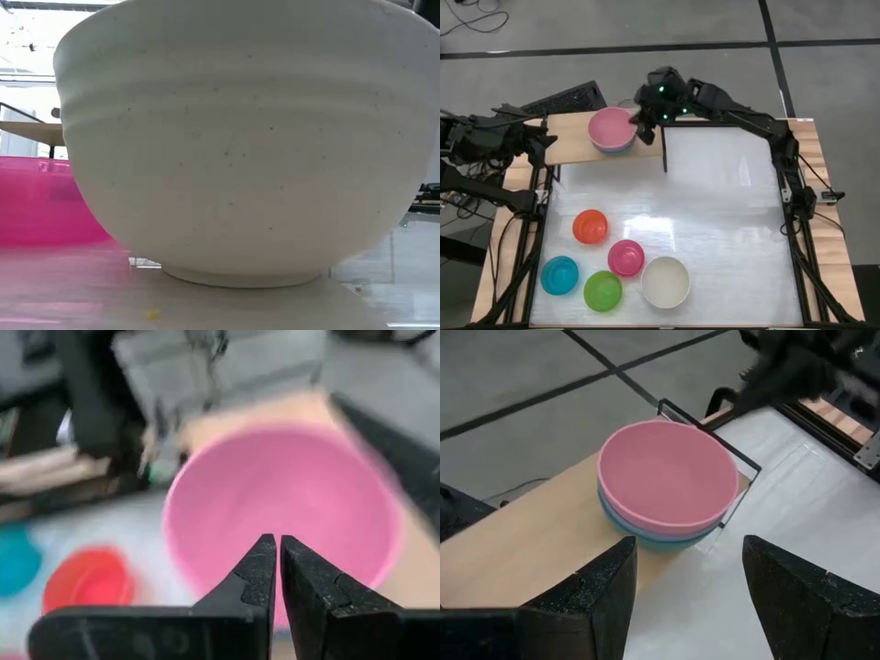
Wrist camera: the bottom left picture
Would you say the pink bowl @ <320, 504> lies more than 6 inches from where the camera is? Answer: Yep
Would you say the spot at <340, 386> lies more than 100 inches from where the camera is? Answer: Nope
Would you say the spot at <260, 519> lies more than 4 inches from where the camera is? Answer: Yep
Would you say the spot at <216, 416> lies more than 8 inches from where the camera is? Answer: Yep
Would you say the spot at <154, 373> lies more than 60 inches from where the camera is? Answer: Yep
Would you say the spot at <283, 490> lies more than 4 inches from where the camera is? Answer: Yep
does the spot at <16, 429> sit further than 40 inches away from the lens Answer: Nope
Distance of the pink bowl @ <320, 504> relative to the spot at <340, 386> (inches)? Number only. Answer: 79.1
